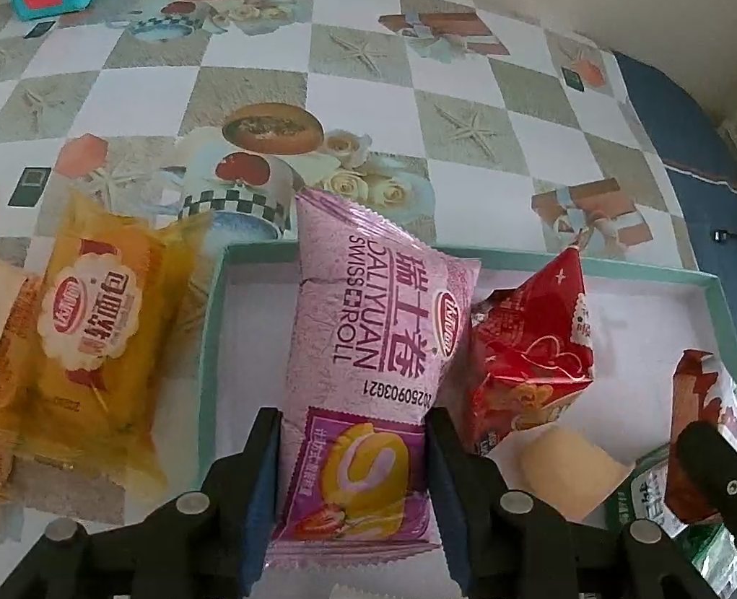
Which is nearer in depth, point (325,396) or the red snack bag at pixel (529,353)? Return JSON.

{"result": "point (325,396)"}

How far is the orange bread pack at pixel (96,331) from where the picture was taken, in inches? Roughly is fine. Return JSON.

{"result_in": 5}

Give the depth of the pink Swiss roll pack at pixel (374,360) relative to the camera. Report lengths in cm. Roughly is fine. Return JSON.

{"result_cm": 10}

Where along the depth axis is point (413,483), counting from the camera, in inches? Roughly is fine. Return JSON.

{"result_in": 4}

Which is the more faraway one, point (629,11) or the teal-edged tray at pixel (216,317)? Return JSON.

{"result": "point (629,11)"}

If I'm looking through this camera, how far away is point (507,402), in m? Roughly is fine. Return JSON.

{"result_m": 0.13}

